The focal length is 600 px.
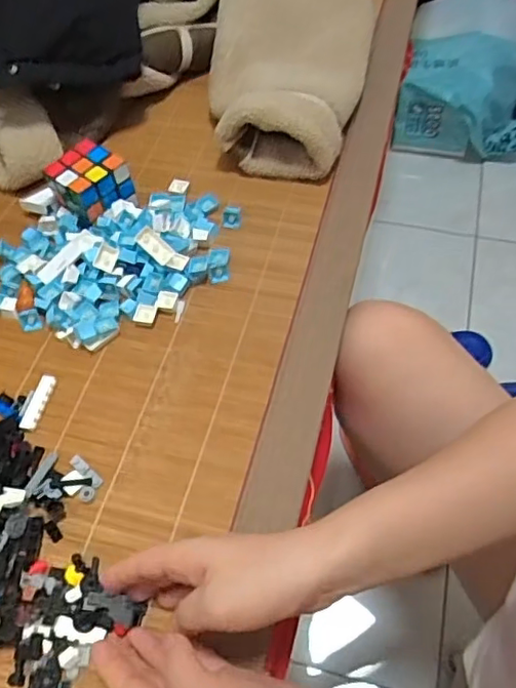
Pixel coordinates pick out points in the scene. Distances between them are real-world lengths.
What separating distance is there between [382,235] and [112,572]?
894mm

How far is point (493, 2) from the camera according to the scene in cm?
125.0

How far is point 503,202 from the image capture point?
1235mm

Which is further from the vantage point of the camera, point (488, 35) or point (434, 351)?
point (488, 35)

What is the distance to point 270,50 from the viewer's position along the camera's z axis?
700 millimetres

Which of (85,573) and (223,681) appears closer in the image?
(223,681)

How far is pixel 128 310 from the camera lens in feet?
1.80

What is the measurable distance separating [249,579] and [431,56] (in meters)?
1.22

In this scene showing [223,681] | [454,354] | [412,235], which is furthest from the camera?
[412,235]

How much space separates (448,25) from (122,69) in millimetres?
935

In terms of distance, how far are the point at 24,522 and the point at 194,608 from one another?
0.574ft

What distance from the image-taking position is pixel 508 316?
1.05 meters

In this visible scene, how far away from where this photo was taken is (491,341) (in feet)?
3.37

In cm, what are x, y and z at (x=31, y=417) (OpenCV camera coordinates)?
(-18.5, 6.0, 50.1)

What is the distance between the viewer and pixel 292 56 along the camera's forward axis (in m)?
0.70

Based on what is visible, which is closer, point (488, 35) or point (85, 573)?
point (85, 573)

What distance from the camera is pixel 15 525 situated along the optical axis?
0.45m

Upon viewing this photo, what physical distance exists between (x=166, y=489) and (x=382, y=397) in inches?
8.07

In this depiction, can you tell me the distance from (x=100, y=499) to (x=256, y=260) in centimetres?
25.8

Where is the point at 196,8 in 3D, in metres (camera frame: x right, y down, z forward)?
(-0.076, -0.413, 0.724)

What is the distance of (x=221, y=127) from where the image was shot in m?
0.60

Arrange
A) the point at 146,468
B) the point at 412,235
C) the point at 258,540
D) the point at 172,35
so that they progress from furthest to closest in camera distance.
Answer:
the point at 412,235 > the point at 172,35 > the point at 146,468 > the point at 258,540

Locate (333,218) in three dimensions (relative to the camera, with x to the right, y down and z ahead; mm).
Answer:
(79, -129, 611)
